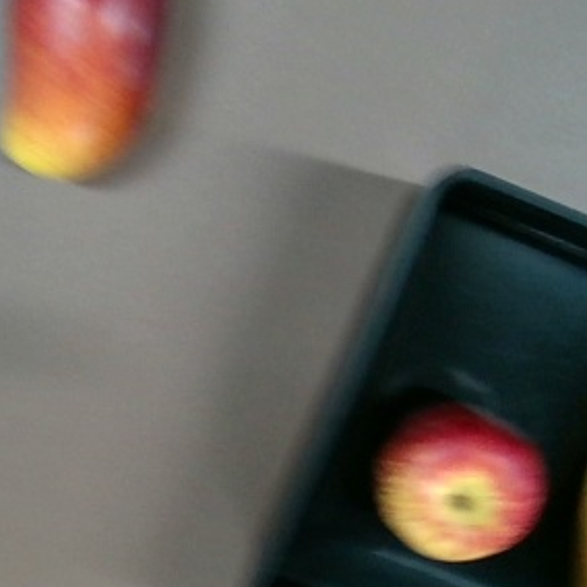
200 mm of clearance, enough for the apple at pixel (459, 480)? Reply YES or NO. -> YES
